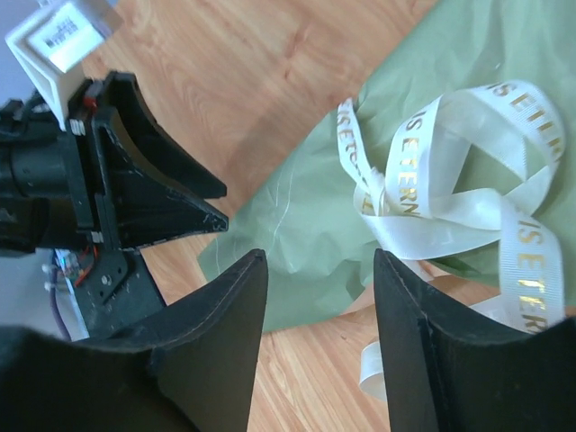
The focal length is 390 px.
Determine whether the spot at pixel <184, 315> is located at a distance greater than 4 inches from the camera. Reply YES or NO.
NO

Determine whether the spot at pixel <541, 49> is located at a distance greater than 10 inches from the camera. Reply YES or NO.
NO

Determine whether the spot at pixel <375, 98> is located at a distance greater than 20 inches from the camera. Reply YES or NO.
NO

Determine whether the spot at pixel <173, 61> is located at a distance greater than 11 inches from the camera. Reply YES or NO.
YES

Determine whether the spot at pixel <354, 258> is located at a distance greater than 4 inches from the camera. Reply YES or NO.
YES

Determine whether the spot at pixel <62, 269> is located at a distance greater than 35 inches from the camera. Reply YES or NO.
NO

